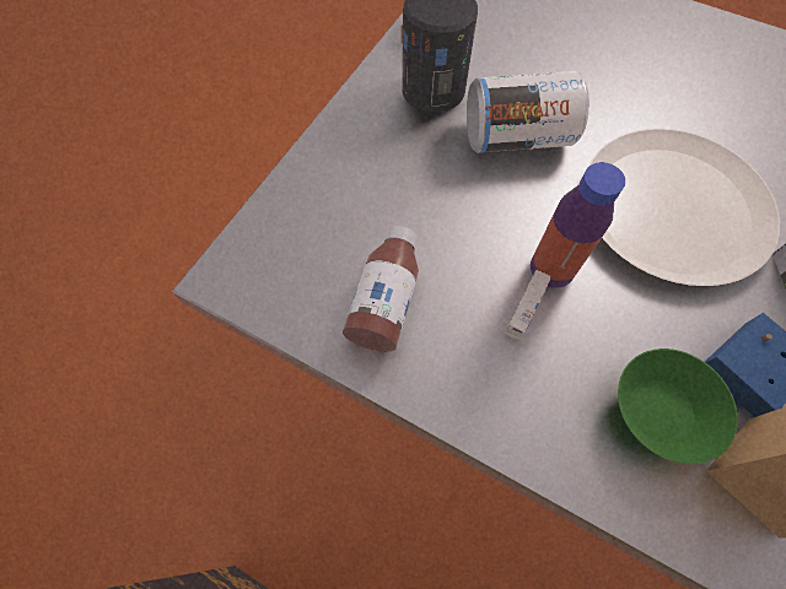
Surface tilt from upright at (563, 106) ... 52 degrees
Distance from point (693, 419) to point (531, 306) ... 162 millimeters
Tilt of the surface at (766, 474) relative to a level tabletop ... 90 degrees
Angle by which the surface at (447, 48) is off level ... 90 degrees
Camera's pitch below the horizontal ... 64 degrees
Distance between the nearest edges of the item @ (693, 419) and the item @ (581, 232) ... 90 millimeters
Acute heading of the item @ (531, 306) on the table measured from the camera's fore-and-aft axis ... 30 degrees
